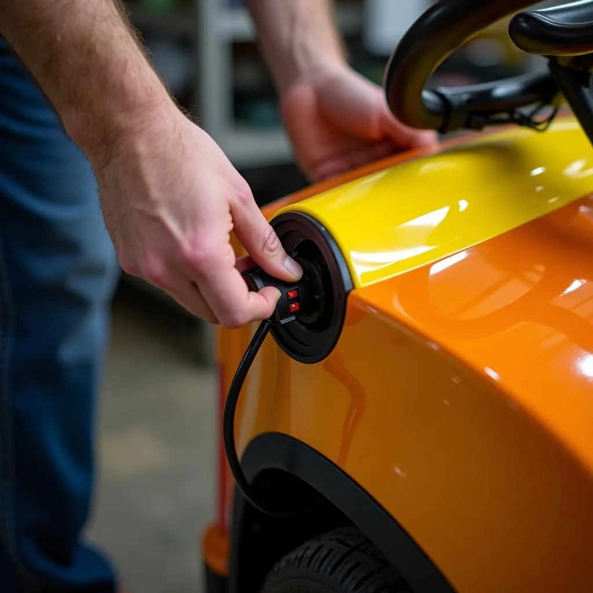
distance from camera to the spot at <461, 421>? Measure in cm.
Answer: 73.0
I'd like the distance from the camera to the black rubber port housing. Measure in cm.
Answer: 80.4
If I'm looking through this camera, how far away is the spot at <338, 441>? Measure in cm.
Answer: 80.4
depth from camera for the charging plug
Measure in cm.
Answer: 80.2
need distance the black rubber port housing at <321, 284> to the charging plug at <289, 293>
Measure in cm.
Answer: 2.3
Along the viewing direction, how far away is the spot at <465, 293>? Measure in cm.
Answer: 77.2
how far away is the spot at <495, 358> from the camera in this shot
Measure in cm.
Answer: 72.4
